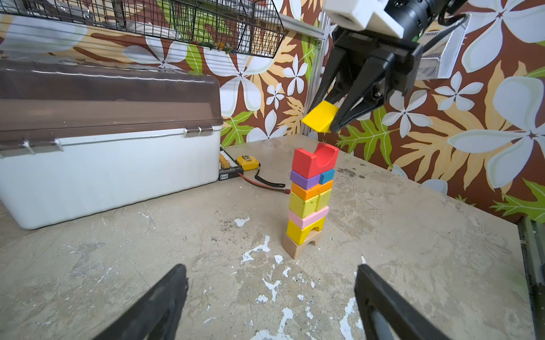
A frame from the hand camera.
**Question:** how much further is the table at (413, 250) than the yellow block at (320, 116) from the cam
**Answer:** About 4.8 in

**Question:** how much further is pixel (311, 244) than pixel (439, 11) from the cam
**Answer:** About 4.8 in

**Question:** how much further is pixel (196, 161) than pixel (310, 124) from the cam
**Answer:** About 6.8 in

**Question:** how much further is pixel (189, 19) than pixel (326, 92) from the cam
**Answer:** About 9.7 in

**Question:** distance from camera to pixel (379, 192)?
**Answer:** About 20.3 in

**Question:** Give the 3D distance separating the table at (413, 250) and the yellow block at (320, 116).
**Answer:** About 12.2 in

